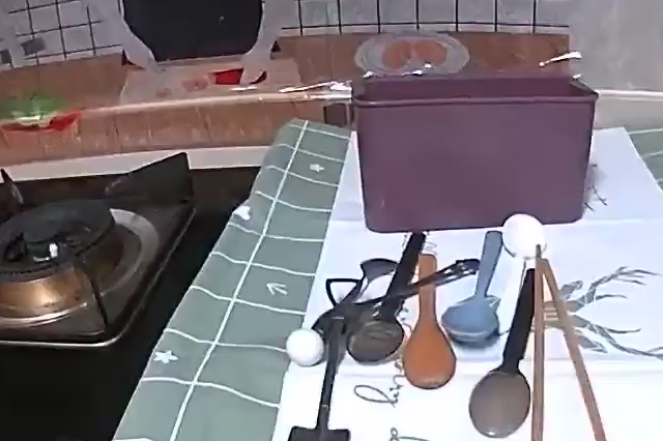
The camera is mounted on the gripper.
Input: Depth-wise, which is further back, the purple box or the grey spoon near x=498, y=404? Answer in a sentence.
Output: The more distant is the purple box.
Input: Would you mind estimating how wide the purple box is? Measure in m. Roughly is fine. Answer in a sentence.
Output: It measures about 0.18 meters.
